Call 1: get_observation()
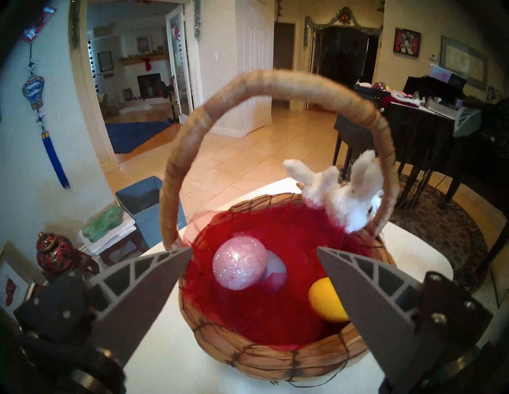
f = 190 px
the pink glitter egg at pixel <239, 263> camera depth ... 0.14 m
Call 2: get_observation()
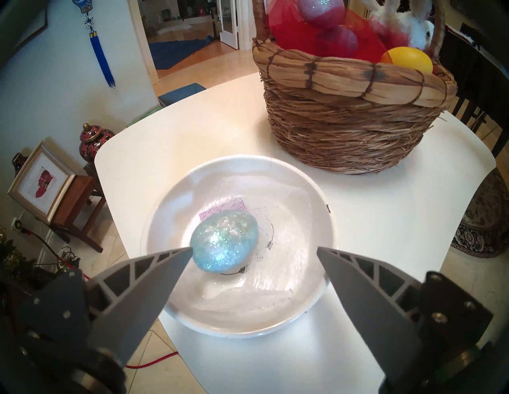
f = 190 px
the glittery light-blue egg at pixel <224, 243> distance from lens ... 0.12 m
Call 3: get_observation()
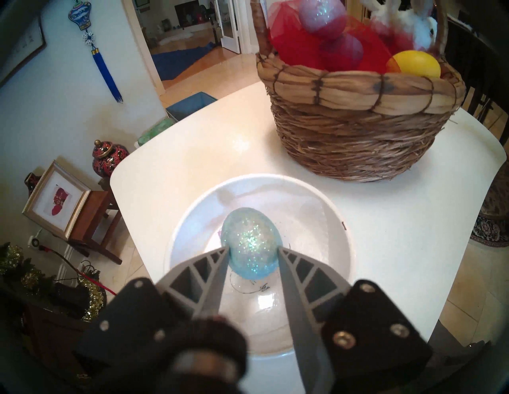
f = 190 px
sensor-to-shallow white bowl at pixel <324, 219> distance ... 0.16 m
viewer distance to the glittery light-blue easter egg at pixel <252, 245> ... 0.12 m
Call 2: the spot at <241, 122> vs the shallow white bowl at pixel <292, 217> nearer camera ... the shallow white bowl at pixel <292, 217>
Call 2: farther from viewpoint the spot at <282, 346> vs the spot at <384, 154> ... the spot at <384, 154>
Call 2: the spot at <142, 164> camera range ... 0.25 m
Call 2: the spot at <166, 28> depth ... 3.90 m
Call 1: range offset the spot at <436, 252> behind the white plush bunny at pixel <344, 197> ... 0.12 m
